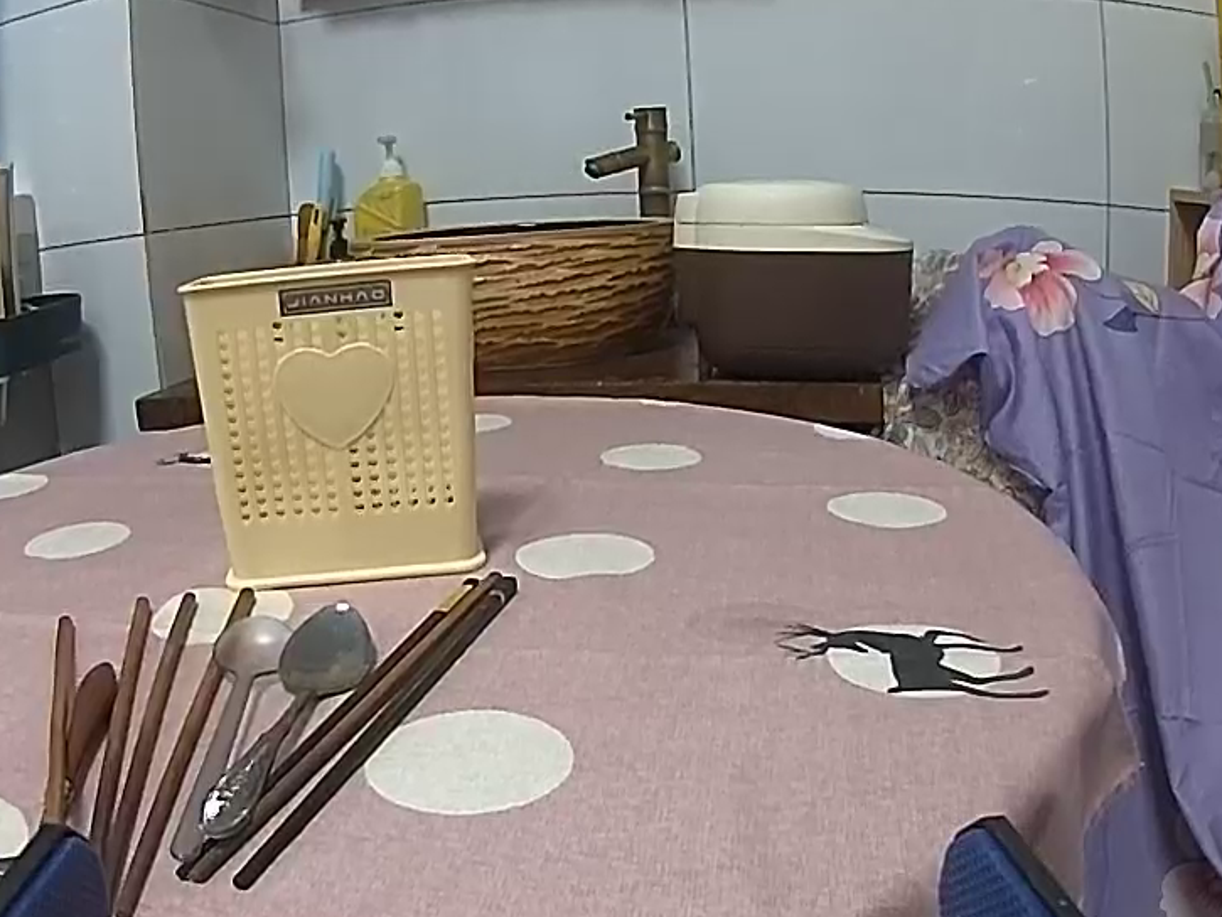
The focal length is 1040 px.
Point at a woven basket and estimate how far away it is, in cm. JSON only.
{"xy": [568, 294], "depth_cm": 103.7}
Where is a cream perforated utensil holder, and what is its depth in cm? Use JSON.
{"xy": [334, 376], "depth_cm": 48.9}
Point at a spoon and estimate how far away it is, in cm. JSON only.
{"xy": [326, 658], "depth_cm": 41.4}
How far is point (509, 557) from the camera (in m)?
0.55
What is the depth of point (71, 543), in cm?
61.5
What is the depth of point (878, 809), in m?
0.31
